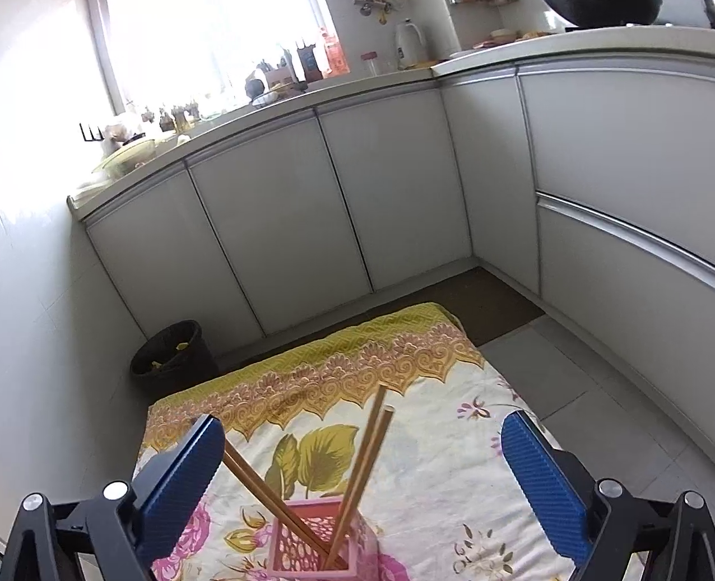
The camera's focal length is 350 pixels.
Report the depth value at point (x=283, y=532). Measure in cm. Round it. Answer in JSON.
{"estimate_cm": 25}
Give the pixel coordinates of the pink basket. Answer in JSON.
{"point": [323, 545]}
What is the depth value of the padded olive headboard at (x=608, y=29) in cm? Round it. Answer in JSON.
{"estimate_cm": null}
